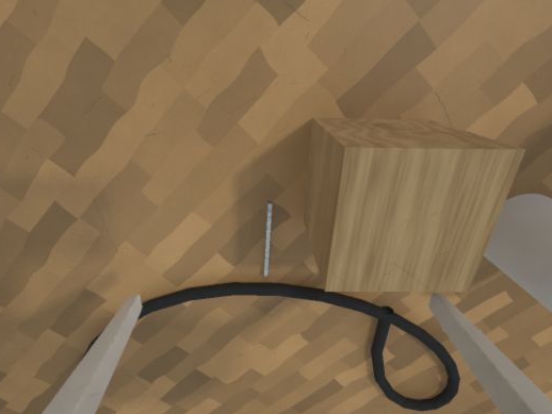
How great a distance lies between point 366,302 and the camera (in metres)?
0.16

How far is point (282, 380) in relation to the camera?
0.606ft

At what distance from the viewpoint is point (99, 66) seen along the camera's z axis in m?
0.10

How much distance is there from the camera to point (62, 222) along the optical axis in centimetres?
13.0

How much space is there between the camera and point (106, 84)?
0.11 metres

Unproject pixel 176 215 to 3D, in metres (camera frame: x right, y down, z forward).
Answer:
(-0.045, 0.004, 0.132)

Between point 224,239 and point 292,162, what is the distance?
48mm

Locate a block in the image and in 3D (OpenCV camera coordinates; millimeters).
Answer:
[403, 202], at (35, -1, 84)

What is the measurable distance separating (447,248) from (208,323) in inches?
4.82

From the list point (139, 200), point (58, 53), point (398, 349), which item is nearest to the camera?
point (58, 53)

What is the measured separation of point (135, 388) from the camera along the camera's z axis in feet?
0.59

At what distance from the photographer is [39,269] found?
14.0cm

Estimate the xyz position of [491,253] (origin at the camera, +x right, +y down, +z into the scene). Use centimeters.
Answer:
(9.6, 2.1, 13.9)

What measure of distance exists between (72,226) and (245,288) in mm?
84

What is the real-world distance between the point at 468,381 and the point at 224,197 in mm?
193

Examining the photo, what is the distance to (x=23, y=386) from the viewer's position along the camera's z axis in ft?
0.57

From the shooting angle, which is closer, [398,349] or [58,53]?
[58,53]
